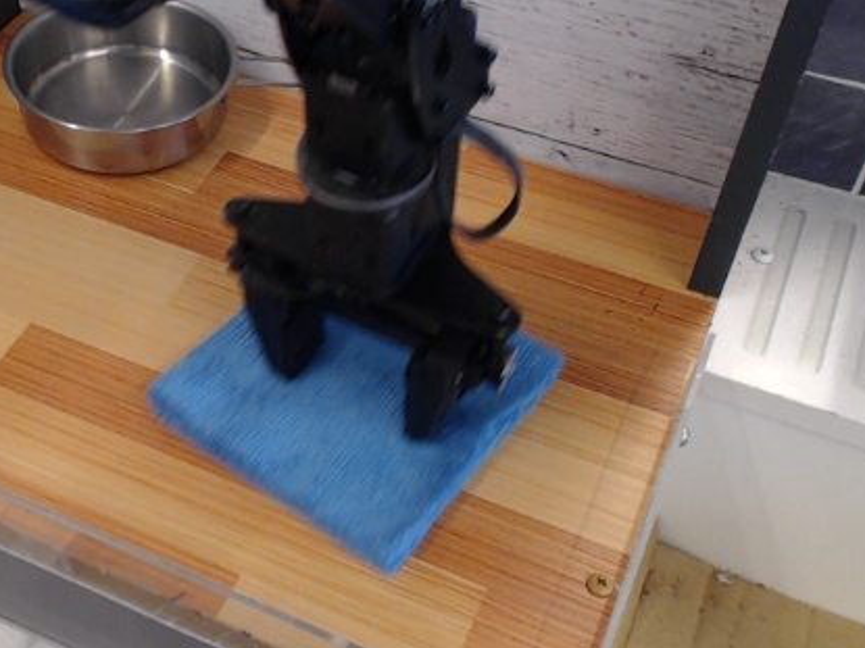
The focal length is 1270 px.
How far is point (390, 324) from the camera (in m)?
0.404
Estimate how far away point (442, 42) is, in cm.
32.1
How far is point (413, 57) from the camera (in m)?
0.312
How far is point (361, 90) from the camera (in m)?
0.331
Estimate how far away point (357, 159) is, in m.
0.351
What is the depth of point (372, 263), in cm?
37.8
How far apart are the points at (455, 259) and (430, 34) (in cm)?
10.1
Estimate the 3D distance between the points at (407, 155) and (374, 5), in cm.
7.6
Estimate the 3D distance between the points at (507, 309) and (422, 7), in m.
0.113
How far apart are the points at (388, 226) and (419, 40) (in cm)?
7.0
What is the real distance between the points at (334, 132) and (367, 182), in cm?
1.7
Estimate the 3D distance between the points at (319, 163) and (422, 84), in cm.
5.0
